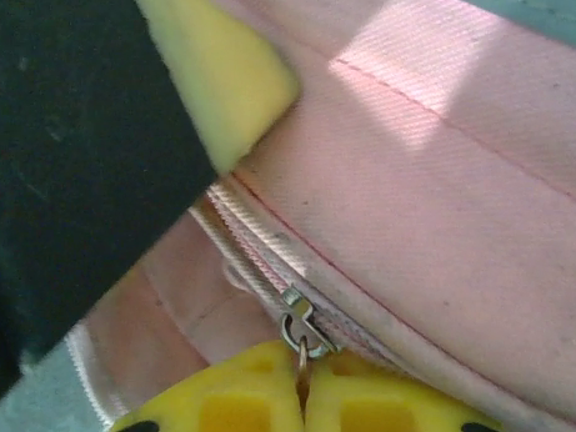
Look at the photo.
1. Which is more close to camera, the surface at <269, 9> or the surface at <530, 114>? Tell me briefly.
The surface at <530, 114> sits closer.
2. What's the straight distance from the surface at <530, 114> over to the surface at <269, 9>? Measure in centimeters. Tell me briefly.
Looks like 5.4 centimetres.
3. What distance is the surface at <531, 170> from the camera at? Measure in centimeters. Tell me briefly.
Close to 7.4 centimetres.
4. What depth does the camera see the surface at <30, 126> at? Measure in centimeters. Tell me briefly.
About 6.1 centimetres.
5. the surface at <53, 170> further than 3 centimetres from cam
yes
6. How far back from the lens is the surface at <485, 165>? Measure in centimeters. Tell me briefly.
Approximately 7.7 centimetres.
